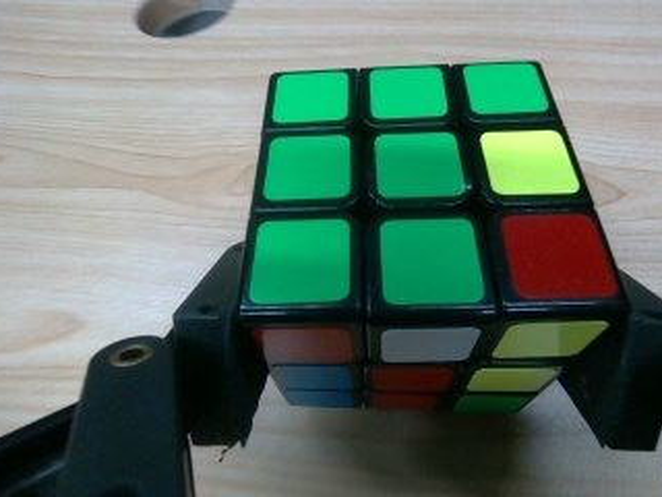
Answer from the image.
Can you tell me whether the scrambled colour cube near (420, 174) or the spot at pixel (224, 181) is closer to the camera?
The scrambled colour cube near (420, 174) is nearer the lens.
How far away does the spot at pixel (553, 189) sit from the point where this was shot?
About 6.6cm from the camera.
In this picture, how far from the camera is the spot at pixel (522, 232)?
The depth is 6.3cm.
